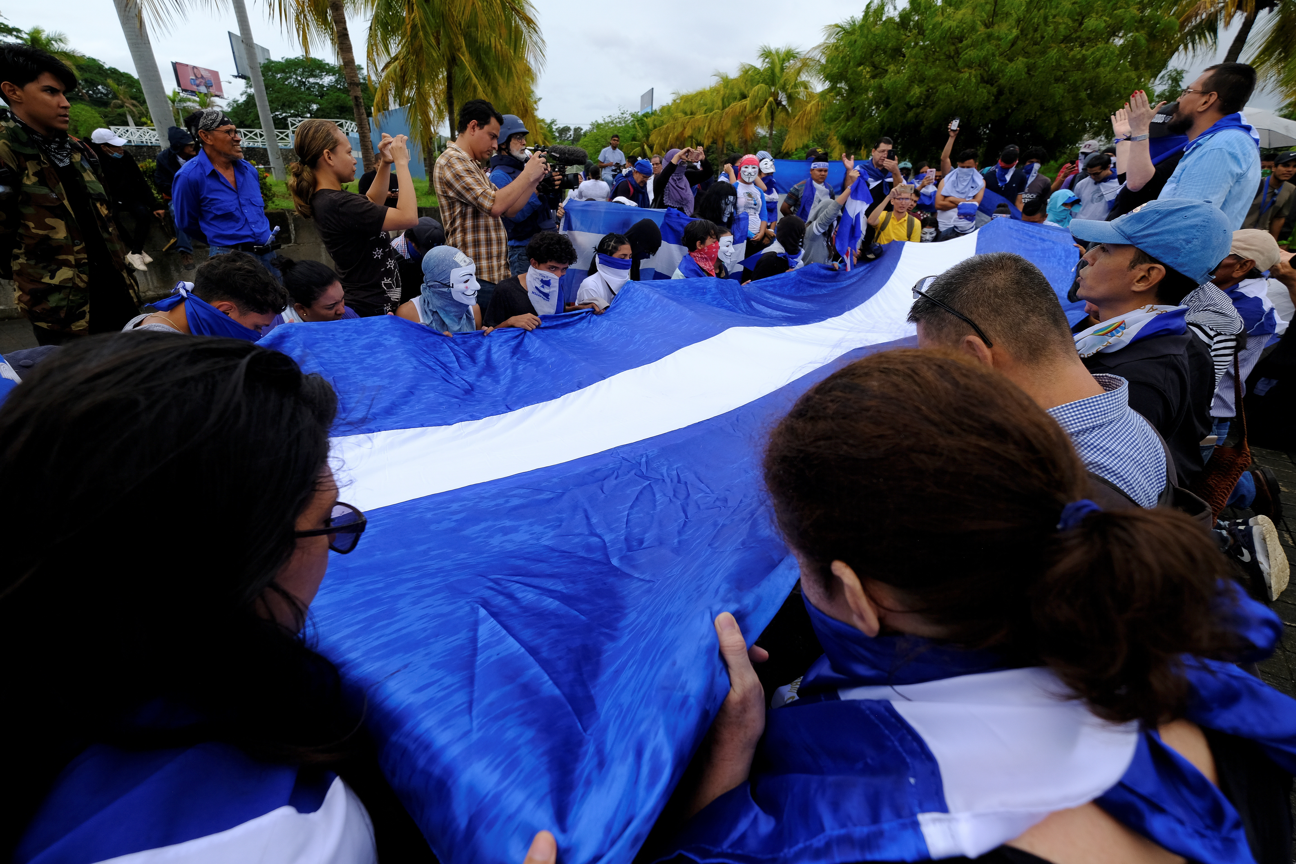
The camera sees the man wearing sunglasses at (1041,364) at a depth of 122.9 centimeters.
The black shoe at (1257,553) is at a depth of 142.3 centimeters.
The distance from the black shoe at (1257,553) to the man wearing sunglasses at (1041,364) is 69.1 centimeters.
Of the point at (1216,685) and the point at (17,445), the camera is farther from the point at (1216,685).
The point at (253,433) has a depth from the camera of 68.5 centimeters.
